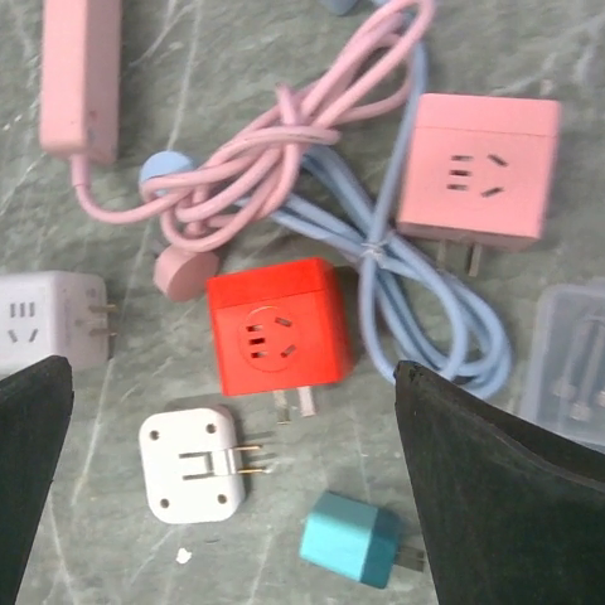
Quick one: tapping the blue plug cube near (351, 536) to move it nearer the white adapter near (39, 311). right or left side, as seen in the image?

Right

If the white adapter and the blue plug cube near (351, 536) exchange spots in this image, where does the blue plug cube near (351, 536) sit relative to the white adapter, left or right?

Left

